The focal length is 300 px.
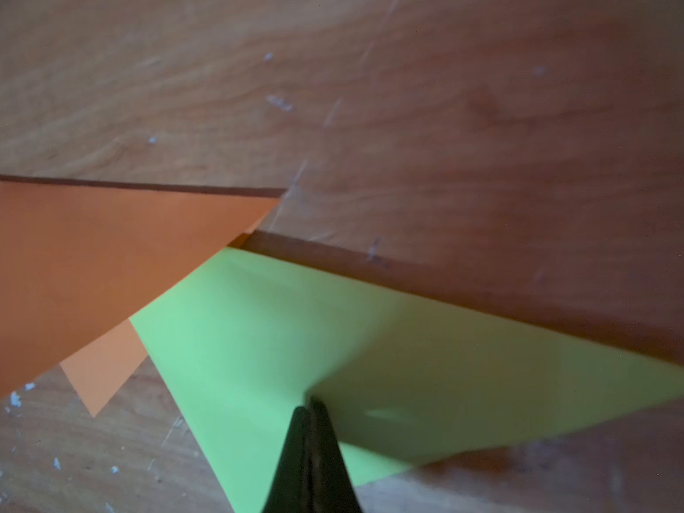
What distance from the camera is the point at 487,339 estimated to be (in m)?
0.081

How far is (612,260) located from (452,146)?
0.138 ft

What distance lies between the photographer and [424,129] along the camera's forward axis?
0.078 m

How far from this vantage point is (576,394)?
0.256 ft

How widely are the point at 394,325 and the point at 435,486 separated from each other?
47 mm

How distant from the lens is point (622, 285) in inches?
2.87

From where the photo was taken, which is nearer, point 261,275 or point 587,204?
point 587,204

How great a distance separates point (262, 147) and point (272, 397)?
0.078 m

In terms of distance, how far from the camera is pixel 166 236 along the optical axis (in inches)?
3.98

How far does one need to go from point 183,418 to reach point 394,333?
0.313 ft

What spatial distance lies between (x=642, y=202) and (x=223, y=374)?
4.86 inches

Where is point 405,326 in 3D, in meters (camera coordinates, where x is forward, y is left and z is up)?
(0.085, -0.017, -0.018)

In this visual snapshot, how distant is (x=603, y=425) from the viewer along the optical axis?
78 mm

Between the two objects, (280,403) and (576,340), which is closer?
(576,340)

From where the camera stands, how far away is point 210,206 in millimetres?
96

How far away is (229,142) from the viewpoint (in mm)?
92

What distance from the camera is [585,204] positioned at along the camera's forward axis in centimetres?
7.2

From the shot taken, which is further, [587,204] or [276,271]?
[276,271]

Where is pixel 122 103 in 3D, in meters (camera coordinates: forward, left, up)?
(0.101, 0.082, 0.053)

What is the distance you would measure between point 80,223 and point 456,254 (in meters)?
0.144

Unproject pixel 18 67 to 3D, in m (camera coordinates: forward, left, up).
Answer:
(0.112, 0.140, 0.077)
